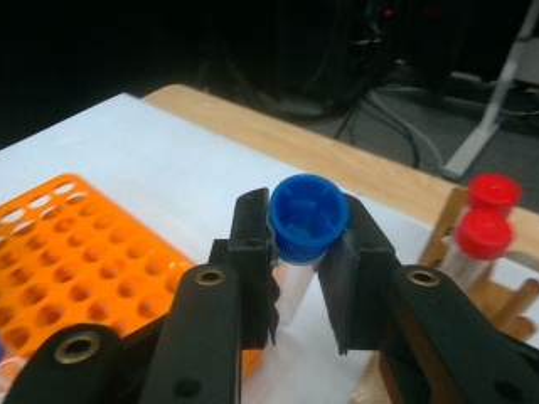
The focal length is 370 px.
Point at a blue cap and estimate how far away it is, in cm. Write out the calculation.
Pixel: (307, 201)
Opposite edges: (309, 175), (309, 261)
Size in pixels = 261 - 175 = 86 px
True size ~ 2.1 cm
Depth = focal length * true size / size in pixels = 370 * 2.1 / 86 = 9.0 cm
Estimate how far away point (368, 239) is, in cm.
7.7
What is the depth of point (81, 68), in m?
1.083
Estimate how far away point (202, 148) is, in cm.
43.5
